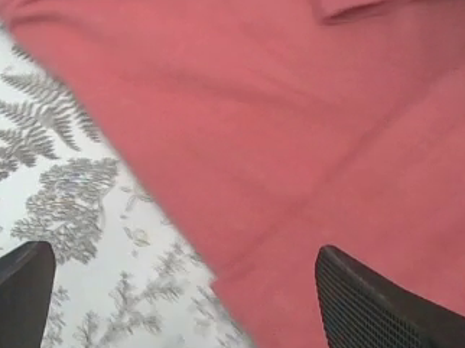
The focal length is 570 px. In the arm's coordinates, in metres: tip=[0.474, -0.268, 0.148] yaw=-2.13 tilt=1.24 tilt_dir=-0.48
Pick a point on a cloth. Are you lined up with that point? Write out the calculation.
Cloth: at (251, 49)
Spot straight below the gripper: (239, 321)
Gap right in the picture ~ 0.011 m
Gap up in the picture ~ 0.146 m
Picture right, in the arm's axes = (cos(yaw), sin(yaw)) = (cos(-2.13), sin(-2.13)) = (-0.531, -0.848)
Picture up, in the arm's axes = (-sin(yaw), cos(yaw)) = (0.848, -0.531)
Move = gap right * picture right + gap up * picture up = 0.011 * (-0.531, -0.848) + 0.146 * (0.848, -0.531) = (0.118, -0.087) m
Target = tip + move = (0.474, -0.268) + (0.118, -0.087) = (0.592, -0.355) m
Distance to move = sqrt(0.118**2 + (-0.087)**2) = 0.147 m
Lined up (within 0.02 m)? 0.147 >= 0.02, so no
